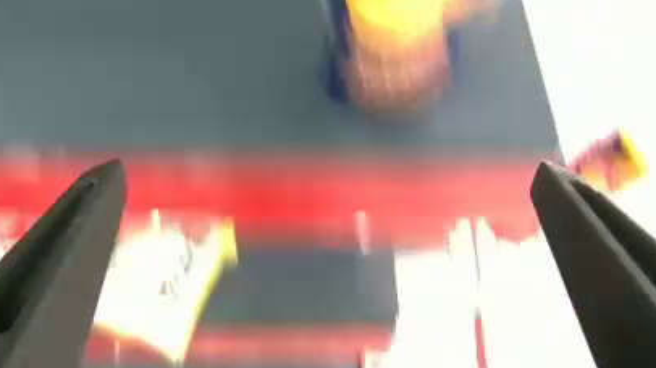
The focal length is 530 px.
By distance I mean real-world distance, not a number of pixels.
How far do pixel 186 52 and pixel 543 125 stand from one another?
18.4cm

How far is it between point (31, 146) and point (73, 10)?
0.299ft

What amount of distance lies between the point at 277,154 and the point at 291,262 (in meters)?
0.433

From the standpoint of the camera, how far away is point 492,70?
284 mm

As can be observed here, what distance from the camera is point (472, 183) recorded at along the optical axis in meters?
0.264

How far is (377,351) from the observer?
25.33 inches

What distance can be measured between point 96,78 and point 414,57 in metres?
0.158

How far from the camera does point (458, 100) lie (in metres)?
0.272

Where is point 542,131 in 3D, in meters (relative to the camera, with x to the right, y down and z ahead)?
(0.103, -0.025, 0.267)

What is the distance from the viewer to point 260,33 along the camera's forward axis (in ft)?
0.937

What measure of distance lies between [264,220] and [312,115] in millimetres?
59

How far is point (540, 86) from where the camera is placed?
0.927 feet

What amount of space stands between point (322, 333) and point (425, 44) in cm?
48.1

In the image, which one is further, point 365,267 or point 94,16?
point 365,267

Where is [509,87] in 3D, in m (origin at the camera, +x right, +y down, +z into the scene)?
(0.091, -0.048, 0.279)

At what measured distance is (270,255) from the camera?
26.14 inches

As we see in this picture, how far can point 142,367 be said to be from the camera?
2.156 feet

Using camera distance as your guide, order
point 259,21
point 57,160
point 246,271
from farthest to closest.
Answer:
point 246,271
point 259,21
point 57,160

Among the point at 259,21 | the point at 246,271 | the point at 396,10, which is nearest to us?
the point at 396,10

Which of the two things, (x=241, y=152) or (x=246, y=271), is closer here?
(x=241, y=152)

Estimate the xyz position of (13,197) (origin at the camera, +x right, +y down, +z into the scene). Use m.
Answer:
(-0.156, 0.007, 0.251)

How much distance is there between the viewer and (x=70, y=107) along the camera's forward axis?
0.824ft
